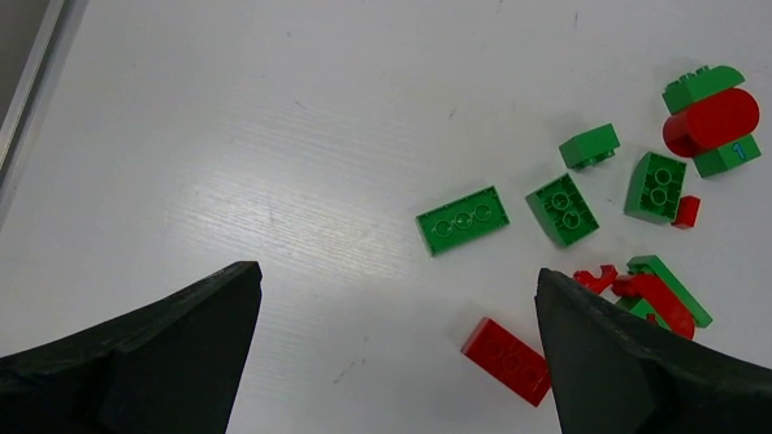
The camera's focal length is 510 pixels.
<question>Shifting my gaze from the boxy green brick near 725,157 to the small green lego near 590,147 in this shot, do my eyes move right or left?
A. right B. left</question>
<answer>B</answer>
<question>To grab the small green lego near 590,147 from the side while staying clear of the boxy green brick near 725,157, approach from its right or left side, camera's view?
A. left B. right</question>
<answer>A</answer>
